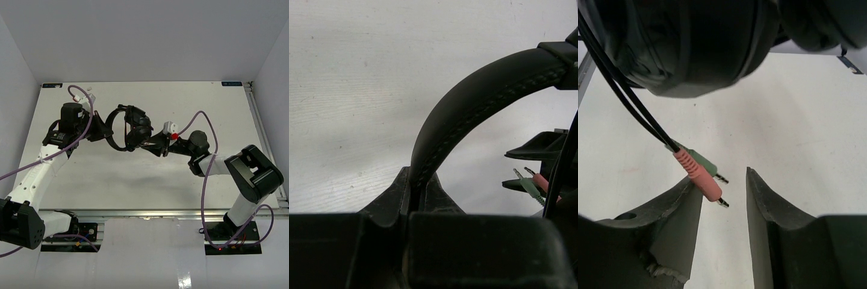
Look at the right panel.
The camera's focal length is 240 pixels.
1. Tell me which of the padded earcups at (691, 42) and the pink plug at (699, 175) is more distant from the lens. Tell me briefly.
The pink plug, it's more distant.
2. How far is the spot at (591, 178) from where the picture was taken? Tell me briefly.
The depth is 33.2 cm.
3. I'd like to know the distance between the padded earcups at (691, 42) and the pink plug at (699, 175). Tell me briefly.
Around 7.7 cm.
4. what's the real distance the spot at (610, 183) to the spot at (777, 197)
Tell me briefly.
Straight line: 29.4 cm.
